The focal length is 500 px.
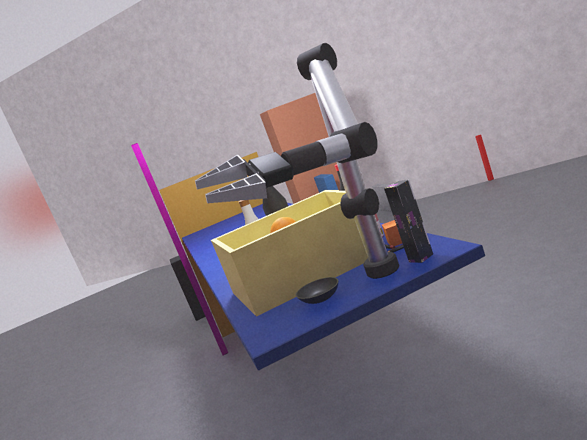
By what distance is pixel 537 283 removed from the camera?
2.18m

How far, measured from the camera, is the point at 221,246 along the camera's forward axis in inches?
50.58

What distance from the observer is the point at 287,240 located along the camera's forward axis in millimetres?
1215

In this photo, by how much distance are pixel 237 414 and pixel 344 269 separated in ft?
3.56

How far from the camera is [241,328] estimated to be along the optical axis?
1169 millimetres

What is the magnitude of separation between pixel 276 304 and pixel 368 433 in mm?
712

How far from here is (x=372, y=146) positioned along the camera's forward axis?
0.90 m

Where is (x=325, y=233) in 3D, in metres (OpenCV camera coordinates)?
(0.080, 0.034, 1.247)

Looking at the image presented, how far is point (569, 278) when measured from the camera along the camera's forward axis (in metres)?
2.12

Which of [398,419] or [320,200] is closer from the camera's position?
[320,200]

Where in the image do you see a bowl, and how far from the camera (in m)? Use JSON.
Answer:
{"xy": [318, 289], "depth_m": 1.198}

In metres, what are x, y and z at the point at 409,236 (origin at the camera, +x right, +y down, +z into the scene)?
(0.266, 0.038, 1.142)

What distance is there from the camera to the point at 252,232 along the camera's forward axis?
56.67 inches

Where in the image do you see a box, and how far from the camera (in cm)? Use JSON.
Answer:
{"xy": [409, 221], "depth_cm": 112.9}

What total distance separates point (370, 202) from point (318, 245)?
19.4 cm

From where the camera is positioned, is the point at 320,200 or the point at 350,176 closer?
the point at 350,176

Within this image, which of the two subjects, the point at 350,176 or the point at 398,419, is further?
the point at 398,419

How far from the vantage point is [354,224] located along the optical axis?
1.27 metres

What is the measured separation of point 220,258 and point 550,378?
110.7 centimetres
